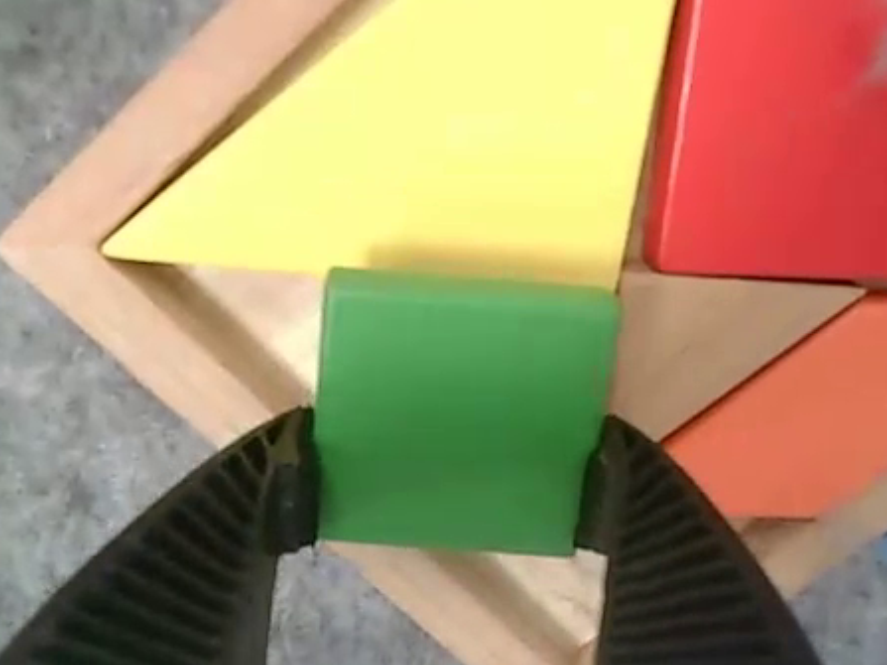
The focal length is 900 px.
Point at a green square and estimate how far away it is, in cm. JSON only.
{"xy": [461, 386], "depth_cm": 11.0}
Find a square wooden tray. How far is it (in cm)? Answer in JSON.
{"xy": [219, 342], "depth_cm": 12.7}
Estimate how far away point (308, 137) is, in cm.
11.7
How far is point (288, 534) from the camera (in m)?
0.106
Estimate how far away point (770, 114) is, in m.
0.116
